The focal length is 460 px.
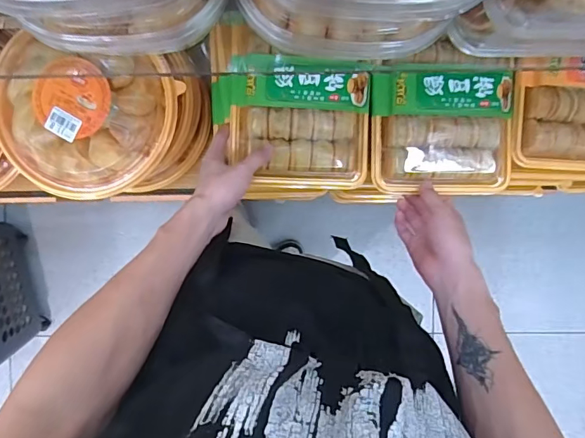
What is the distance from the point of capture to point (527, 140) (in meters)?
0.55

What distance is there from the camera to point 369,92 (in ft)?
1.77

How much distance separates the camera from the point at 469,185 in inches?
22.41

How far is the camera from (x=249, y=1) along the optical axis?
12.93 inches

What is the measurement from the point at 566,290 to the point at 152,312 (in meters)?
1.27

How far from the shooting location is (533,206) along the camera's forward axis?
1.26 m

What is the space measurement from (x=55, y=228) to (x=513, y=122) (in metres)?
1.16

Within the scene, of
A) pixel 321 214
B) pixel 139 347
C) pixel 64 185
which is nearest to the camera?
pixel 139 347

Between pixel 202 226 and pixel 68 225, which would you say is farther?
pixel 68 225

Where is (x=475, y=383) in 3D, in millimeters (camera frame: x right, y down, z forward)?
(155, 141, 408)

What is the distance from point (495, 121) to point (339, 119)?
0.586 ft

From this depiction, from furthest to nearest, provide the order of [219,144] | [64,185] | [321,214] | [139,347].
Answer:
[321,214], [64,185], [219,144], [139,347]

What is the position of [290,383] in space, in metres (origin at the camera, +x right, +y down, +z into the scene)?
(-0.002, 0.102, 0.287)

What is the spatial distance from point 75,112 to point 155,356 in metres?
0.34

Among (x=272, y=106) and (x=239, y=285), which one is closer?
(x=239, y=285)

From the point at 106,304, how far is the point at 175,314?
0.06 meters

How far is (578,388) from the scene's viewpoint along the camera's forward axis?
131.8cm

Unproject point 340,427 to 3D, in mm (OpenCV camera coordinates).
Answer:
(26, 117, 263)

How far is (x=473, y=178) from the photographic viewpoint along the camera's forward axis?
21.91 inches

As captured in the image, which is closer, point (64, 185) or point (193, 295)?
point (193, 295)

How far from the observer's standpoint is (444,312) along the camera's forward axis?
1.518 feet

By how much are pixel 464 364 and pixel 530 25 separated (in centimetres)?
27.9

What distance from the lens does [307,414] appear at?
27.1 cm
